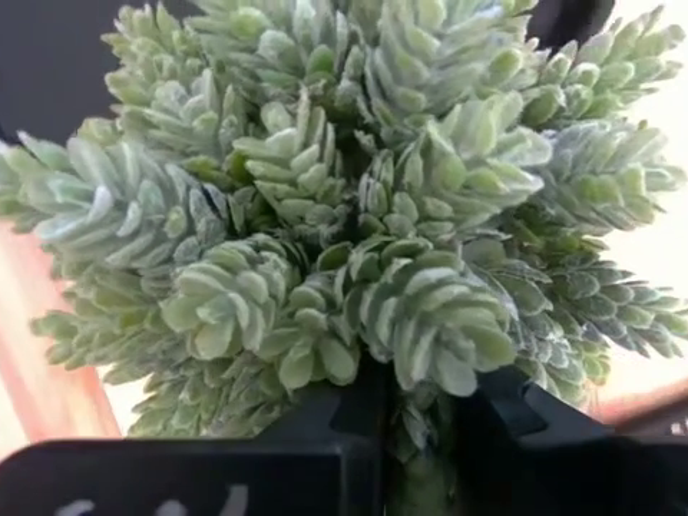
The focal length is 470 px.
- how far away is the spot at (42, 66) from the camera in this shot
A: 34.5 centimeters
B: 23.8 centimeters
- B
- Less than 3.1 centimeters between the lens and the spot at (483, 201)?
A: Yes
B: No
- B
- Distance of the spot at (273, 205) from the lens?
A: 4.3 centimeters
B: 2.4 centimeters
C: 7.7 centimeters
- C
